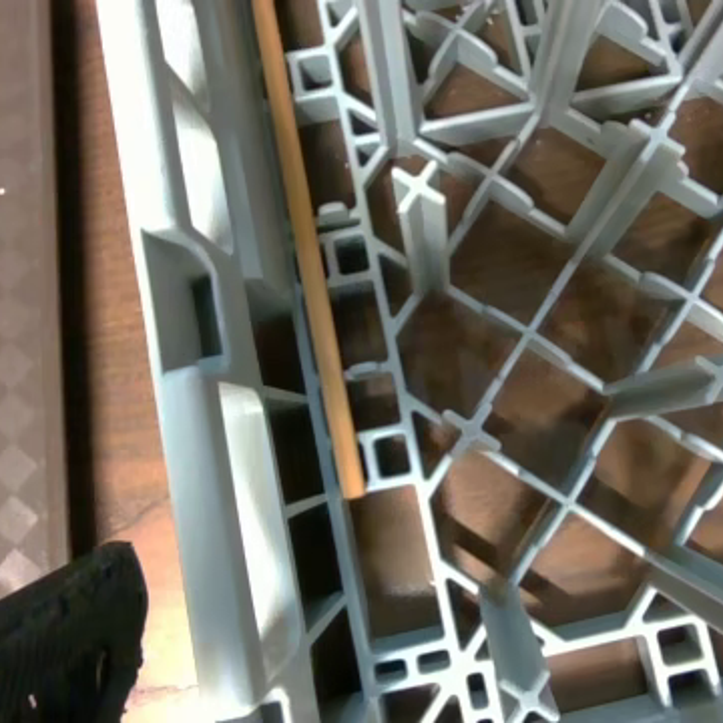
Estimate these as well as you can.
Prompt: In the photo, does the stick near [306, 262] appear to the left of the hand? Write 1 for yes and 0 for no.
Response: 1

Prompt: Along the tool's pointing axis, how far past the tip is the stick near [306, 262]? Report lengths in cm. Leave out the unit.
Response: 12.7

